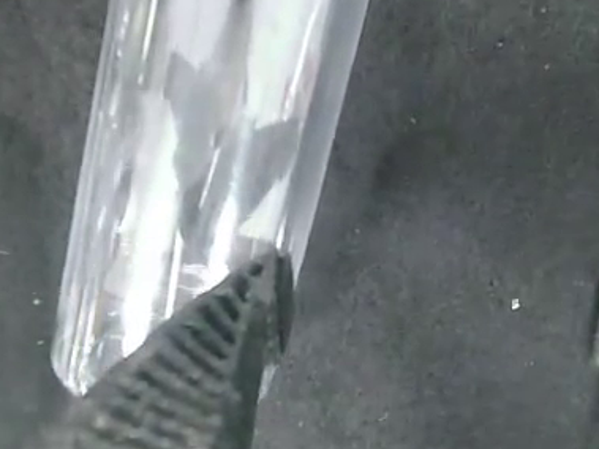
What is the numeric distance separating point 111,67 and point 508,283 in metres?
0.093

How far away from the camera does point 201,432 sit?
0.093 meters

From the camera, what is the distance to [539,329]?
0.154 meters

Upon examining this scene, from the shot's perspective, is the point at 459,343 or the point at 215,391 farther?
the point at 459,343

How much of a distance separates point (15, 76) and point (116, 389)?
81 millimetres

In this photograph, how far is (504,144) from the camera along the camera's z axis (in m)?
0.144

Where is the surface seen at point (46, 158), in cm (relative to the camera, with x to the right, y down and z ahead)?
(-5.3, -1.4, 15.4)

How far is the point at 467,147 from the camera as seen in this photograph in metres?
0.145

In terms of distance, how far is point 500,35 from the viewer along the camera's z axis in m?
0.138

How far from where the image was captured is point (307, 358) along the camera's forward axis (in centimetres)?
16.2

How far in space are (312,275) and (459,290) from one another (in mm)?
32

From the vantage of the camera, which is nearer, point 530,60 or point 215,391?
point 215,391

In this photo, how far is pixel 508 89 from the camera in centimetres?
14.0

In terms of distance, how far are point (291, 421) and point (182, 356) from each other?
69mm

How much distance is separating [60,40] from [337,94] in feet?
0.186

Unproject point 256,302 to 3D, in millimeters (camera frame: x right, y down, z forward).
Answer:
(-7, 12, 115)

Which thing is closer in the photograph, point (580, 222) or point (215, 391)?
point (215, 391)

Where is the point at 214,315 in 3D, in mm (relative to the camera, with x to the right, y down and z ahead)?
(-13, 14, 112)

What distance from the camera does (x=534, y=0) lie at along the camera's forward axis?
0.135m

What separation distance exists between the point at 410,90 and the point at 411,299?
4.5 centimetres

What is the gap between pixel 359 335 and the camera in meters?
0.159
